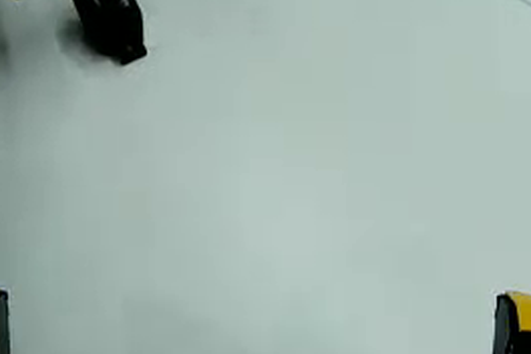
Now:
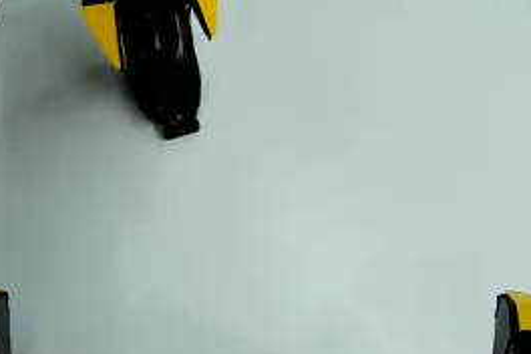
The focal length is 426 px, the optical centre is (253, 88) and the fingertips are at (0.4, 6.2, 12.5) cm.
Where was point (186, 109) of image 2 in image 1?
[135, 44]
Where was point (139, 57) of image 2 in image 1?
[93, 4]
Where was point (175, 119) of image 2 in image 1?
[127, 49]
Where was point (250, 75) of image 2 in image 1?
[180, 47]
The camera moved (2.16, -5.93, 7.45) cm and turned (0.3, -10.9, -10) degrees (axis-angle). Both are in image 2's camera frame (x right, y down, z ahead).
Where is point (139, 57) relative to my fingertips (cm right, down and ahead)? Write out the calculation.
Same point in image 1: (93, 4)
Lens distortion: too large to triangulate
Depth by eye ≈ 26.3 cm
Right of the camera ≈ -7.2 cm
Down from the camera ≈ -2.0 cm
Offset = (right, down, depth) - fingertips = (-7.2, -2.0, 26.3) - (0.4, 6.2, 12.5) = (-7.6, -8.2, 13.8) cm
Between the fingers? no
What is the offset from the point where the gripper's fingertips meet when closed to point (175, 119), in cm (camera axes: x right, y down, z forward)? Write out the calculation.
Same point in image 1: (127, 49)
Lens distortion: small
Corrected for the turn = (127, 49) rotated by (-0.3, 10.9, 10) degrees = (219, 39)
Parallax in y = 39 - 119 = -80 px
Pixels from centre = 39 - 88 = -49 px
Depth = (focal length * move down - pixels from centre * move ahead) / parallax = (426 * (-5.93) - (-49) * 7.45) / (-80) = (-2526.18 - (-365.05)) / (-80) = -2161.13 / (-80) = 27.0 cm
Right of the camera = (x - centre x) * depth / focal length = (175 - 253) * 27.0 / 426 = -4.9 cm
Down from the camera = (y - centre y) * depth / focal length = (119 - 88) * 27.0 / 426 = 2.0 cm
Offset = (right, down, depth) - fingertips = (-4.9, 2.0, 27.0) - (0.4, 6.2, 12.5) = (-5.3, -4.2, 14.5) cm
Between the fingers? no
